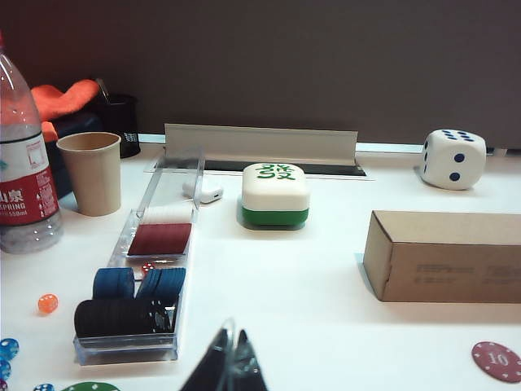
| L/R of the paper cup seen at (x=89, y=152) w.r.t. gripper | left |
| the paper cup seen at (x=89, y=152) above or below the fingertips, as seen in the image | above |
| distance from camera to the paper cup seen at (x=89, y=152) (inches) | 17.2 |
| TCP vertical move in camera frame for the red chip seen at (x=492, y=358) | down |
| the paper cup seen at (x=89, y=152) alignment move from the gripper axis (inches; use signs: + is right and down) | (-8.0, 3.5) |
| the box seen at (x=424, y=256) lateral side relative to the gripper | right |
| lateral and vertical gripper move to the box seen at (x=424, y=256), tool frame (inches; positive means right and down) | (6.0, 5.3) |
